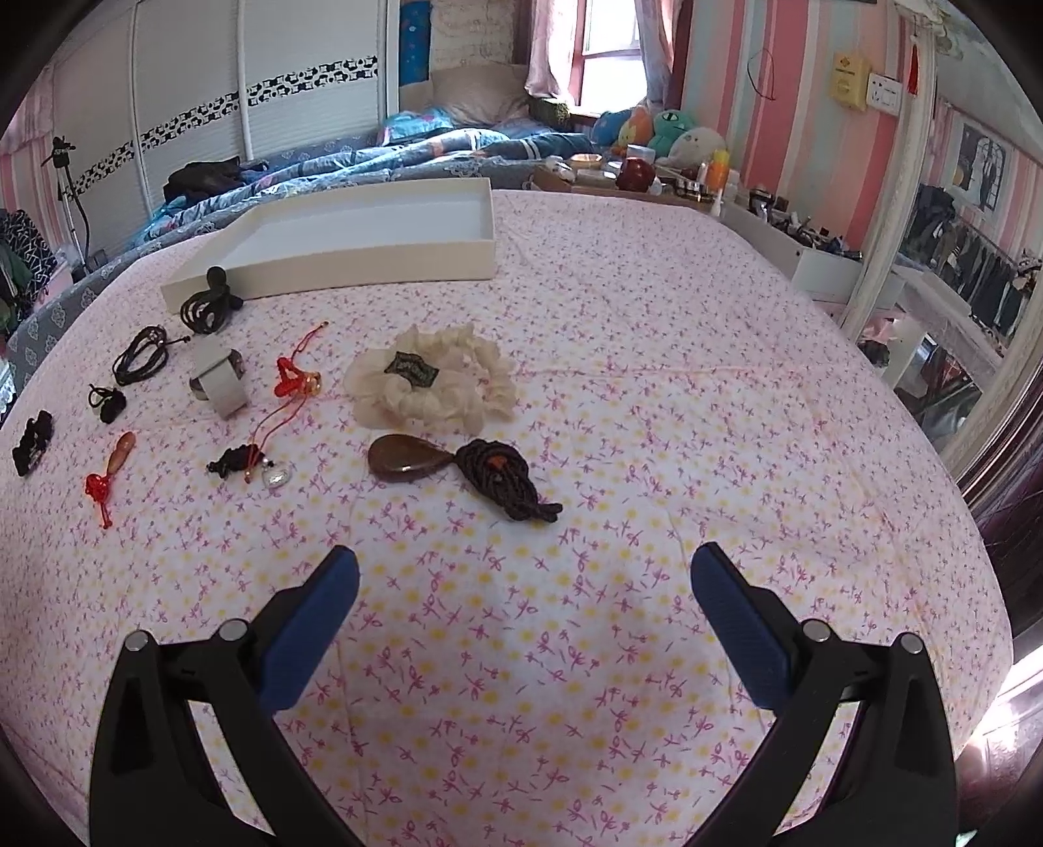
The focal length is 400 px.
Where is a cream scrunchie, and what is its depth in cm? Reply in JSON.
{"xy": [385, 398], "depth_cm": 17.3}
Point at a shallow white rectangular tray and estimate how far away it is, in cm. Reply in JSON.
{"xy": [422, 230], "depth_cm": 37.0}
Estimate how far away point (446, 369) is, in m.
0.20
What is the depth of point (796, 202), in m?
0.69
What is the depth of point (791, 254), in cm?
51.2
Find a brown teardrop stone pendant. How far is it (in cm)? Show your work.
Position in the image: (399, 457)
Endpoints: (367, 457), (454, 457)
Span in the image = 454 − 367 = 87 px
Actual span ≈ 3.9 cm
Distance = focal length × actual span / span in the image = 400 × 3.9 / 87 = 17.9 cm
